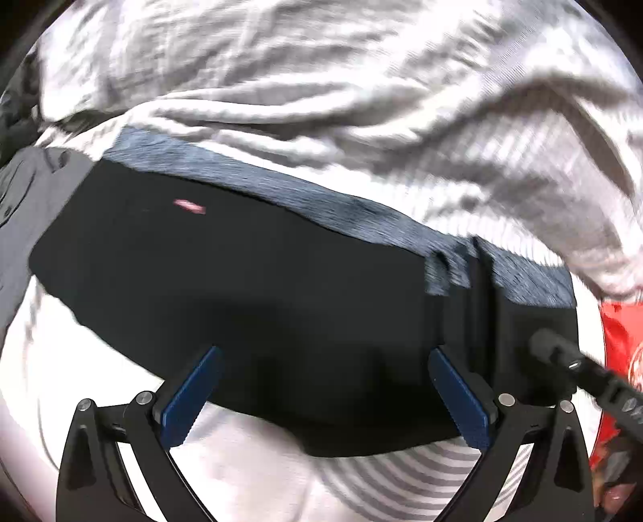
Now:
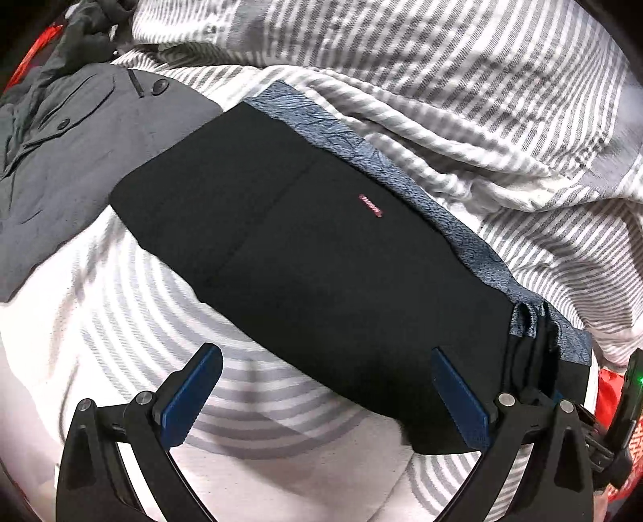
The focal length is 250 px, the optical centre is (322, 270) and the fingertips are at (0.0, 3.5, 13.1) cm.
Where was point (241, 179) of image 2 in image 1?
[93, 222]
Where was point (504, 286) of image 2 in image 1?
[401, 239]
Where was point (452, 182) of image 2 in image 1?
[303, 145]
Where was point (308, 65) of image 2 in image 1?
[156, 96]
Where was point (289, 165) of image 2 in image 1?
[125, 197]
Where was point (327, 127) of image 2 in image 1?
[158, 149]
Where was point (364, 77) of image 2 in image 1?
[195, 86]
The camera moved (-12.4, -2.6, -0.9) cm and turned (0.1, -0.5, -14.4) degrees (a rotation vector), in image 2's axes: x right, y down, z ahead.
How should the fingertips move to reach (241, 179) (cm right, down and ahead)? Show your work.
Same point in image 1: (93, 222)
Lens distortion: too large to triangulate
Depth ≈ 15.2 cm
Right of the camera ≈ -5.4 cm
Down from the camera ≈ -6.1 cm
From the fingertips = (right, down, depth) - fingertips = (-5.4, -6.1, 15.2) - (0.0, 3.5, 13.1) = (-5.4, -9.6, 2.1) cm
If I closed now, would that point be between the fingertips? no
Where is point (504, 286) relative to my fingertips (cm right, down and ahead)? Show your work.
Same point in image 1: (401, 239)
Lens distortion: too large to triangulate
Depth ≈ 23.1 cm
Right of the camera ≈ 20.9 cm
Down from the camera ≈ 1.8 cm
From the fingertips = (right, down, depth) - fingertips = (20.9, 1.8, 23.1) - (0.0, 3.5, 13.1) = (20.9, -1.7, 10.0) cm
If I closed now, would that point be between the fingertips? no
